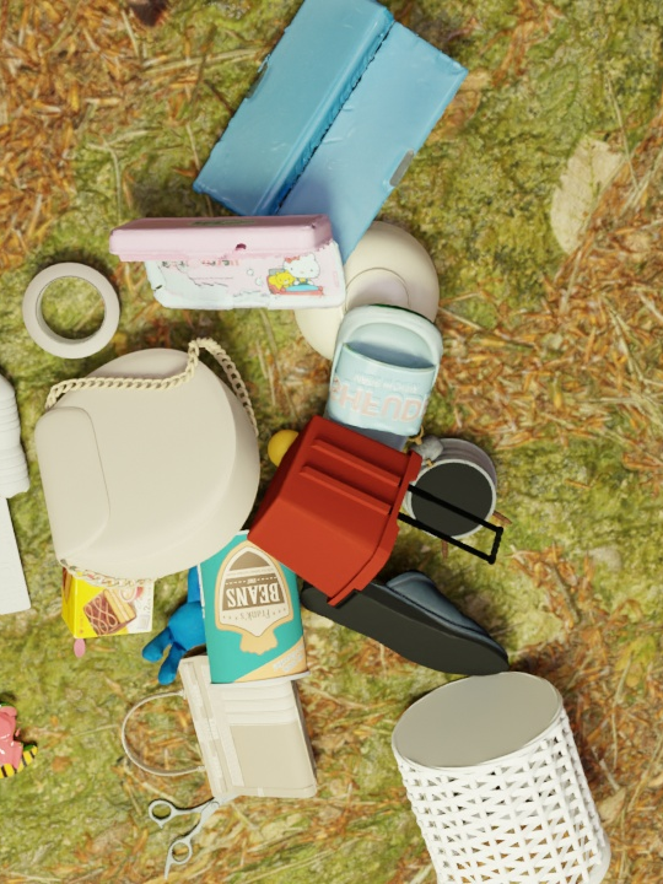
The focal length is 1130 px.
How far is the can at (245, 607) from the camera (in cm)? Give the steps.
Edges: (244, 532), (244, 682)
Actual span ≈ 14.7 cm
Span in the image = 682 − 532 = 150 px
Depth = focal length × actual span ÷ span in the image = 1130 × 14.7 ÷ 150 = 110.7 cm
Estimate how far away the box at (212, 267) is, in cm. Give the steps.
Edges: (112, 254), (339, 249)
Actual span ≈ 21.1 cm
Span in the image = √((339 − 112)² + (254 − 249)²) = 227 px
Depth = focal length × actual span ÷ span in the image = 1130 × 21.1 ÷ 227 = 105.0 cm
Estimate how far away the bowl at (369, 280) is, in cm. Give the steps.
Edges: (420, 242), (320, 355)
Actual span ≈ 14.9 cm
Span in the image = √((420 − 320)² + (355 − 242)²) = 151 px
Depth = focal length × actual span ÷ span in the image = 1130 × 14.9 ÷ 151 = 111.5 cm
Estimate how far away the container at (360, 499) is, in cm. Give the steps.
Edges: (313, 416), (493, 563)
Actual span ≈ 21.7 cm
Span in the image = √((493 − 313)² + (563 − 416)²) = 232 px
Depth = focal length × actual span ÷ span in the image = 1130 × 21.7 ÷ 232 = 105.7 cm
